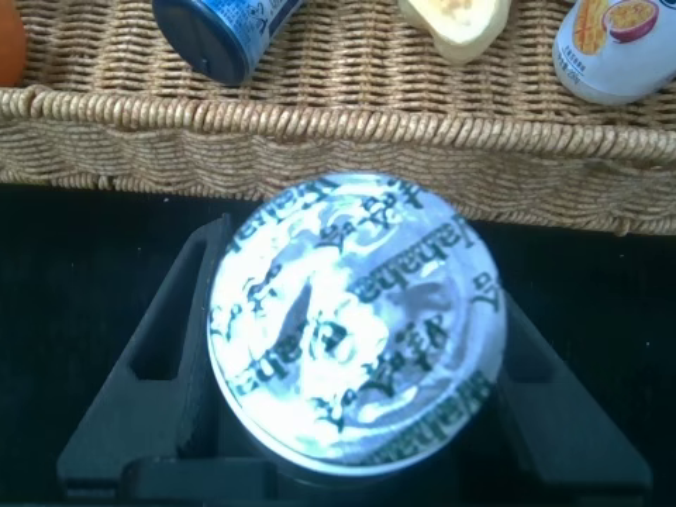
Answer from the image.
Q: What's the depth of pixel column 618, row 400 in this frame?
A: Around 18.4 centimeters.
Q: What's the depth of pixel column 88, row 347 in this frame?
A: Around 17.9 centimeters.
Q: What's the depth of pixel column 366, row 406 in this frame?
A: Around 7.2 centimeters.
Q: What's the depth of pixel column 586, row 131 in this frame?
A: Around 14.2 centimeters.
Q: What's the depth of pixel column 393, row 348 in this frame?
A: Around 7.4 centimeters.
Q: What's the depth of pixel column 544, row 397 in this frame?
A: Around 8.4 centimeters.
